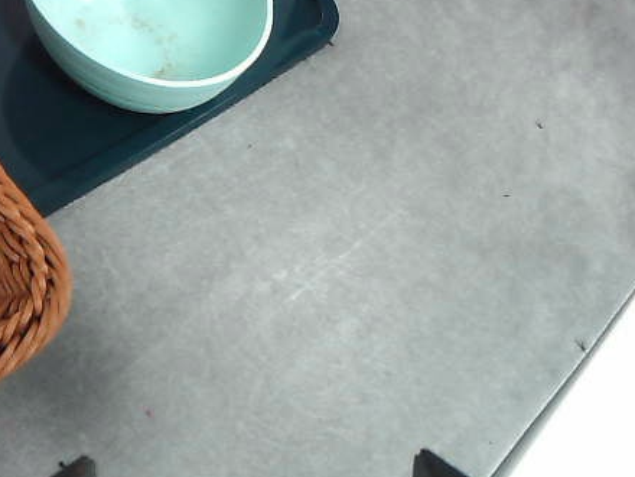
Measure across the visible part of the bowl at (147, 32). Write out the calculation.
Real size ≈ 10.5 cm
Edges: (41, 40), (267, 40)
Apparent size = 267 − 41 = 226 px
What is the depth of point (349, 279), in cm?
36.6
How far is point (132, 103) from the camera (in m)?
0.32
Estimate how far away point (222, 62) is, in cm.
33.6
